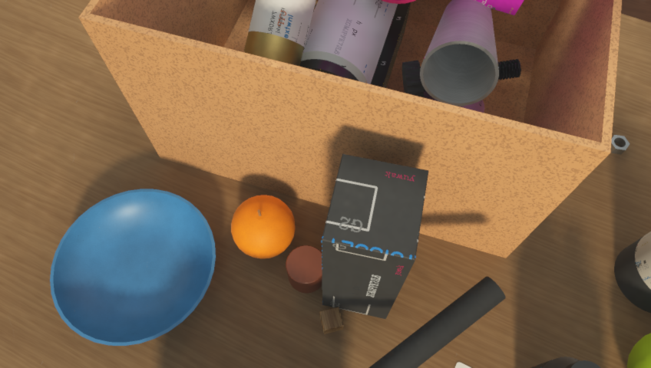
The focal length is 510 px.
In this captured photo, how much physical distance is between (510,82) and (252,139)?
0.348m

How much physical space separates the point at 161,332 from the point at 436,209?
281mm

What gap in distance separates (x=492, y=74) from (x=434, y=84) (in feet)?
0.180

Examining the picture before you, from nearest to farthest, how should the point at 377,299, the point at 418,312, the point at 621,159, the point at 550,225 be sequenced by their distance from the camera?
1. the point at 377,299
2. the point at 418,312
3. the point at 550,225
4. the point at 621,159

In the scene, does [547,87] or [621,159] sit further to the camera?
[621,159]

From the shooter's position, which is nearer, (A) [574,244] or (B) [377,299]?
(B) [377,299]

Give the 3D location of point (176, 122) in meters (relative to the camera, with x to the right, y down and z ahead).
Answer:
(-0.146, -0.060, 0.498)

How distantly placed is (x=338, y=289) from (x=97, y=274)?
0.255m

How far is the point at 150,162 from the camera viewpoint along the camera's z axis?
588 millimetres

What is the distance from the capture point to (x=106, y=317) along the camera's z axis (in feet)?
1.633

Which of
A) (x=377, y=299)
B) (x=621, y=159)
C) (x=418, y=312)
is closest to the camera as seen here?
(x=377, y=299)

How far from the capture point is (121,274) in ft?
1.719

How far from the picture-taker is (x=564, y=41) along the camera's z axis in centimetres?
52.2

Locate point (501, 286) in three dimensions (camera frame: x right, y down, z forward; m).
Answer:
(0.181, 0.105, 0.523)

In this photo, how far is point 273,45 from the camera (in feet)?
1.479

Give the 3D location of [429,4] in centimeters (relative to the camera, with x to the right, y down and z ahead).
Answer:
(13.3, -22.9, 65.1)

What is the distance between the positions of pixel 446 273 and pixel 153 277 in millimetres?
302

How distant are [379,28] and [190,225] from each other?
28.2 cm

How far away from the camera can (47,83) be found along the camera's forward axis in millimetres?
639

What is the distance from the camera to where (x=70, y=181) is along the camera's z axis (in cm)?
57.7

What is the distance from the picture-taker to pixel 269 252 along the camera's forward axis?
1.639ft

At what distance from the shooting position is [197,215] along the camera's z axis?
20.55 inches
